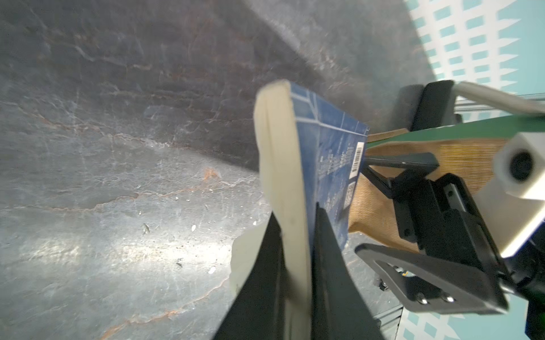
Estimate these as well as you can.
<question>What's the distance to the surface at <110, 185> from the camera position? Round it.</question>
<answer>About 6 inches.</answer>
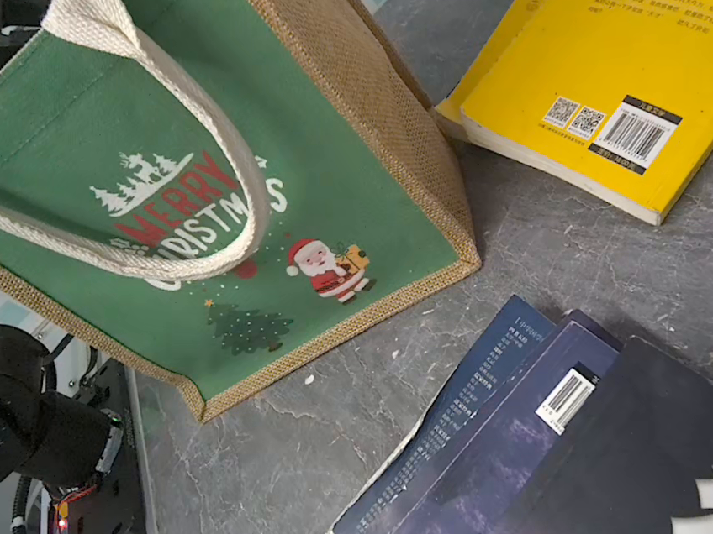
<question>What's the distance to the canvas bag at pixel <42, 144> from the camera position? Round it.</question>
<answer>About 11 inches.</answer>
